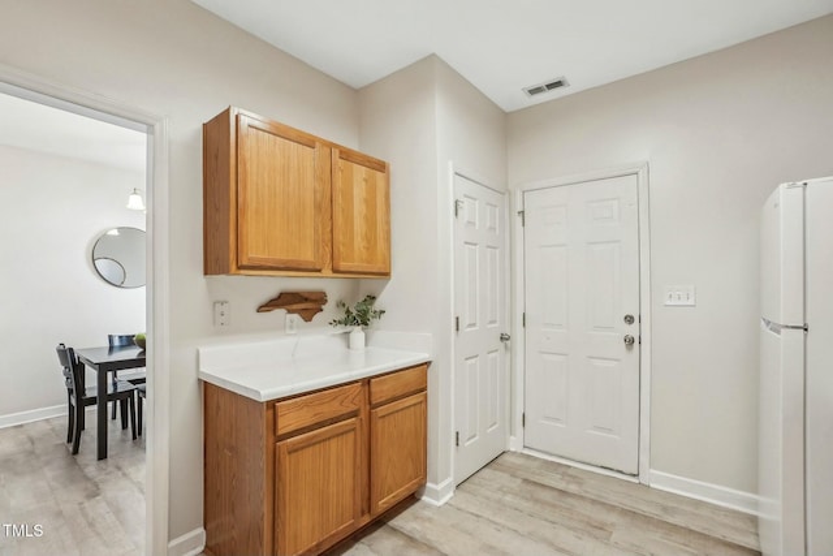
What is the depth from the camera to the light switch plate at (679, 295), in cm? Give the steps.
Edge pixels: (663, 297), (695, 297)
Physical size across the view ≈ 20.6 cm
Size in pixels = 695 − 663 = 32 px
Focal length ≈ 400 px
Distance = focal length × physical size ÷ size in pixels = 400 × 20.6 ÷ 32 = 257.5 cm
